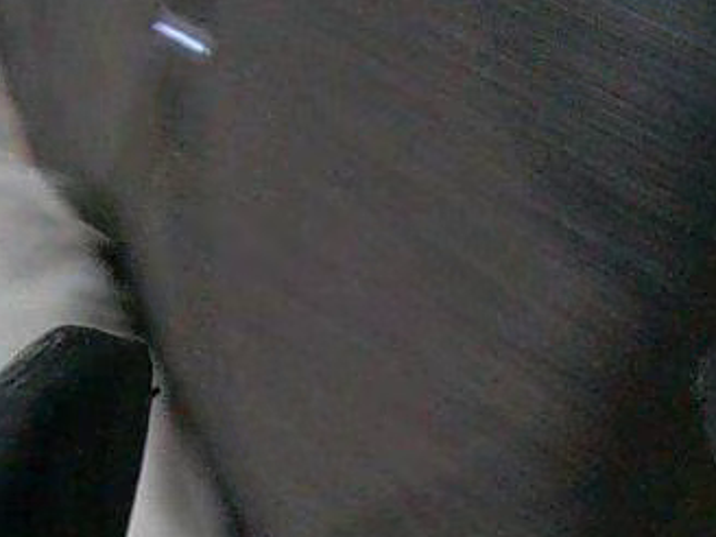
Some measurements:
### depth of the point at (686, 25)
14 centimetres

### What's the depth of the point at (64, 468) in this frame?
8 centimetres

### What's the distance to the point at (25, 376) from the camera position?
8 centimetres

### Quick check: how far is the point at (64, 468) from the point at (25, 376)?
1 centimetre

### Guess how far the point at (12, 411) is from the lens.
7 centimetres

